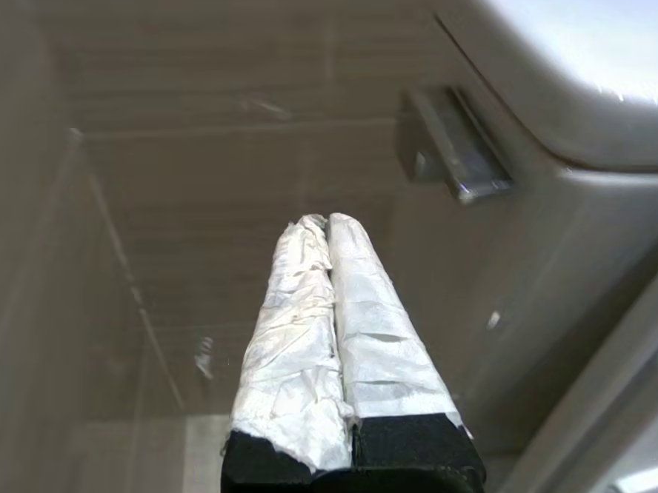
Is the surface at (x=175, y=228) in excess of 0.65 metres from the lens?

Nope

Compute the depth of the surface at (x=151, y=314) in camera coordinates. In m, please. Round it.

Roughly 0.61 metres from the viewpoint.

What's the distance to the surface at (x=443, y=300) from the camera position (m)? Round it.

Estimated at 0.30 metres.

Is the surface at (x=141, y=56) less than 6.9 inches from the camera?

Nope

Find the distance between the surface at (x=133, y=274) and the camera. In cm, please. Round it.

The camera is 55 centimetres from the surface at (x=133, y=274).

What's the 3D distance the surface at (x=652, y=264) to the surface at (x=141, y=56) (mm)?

About 366 millimetres apart.

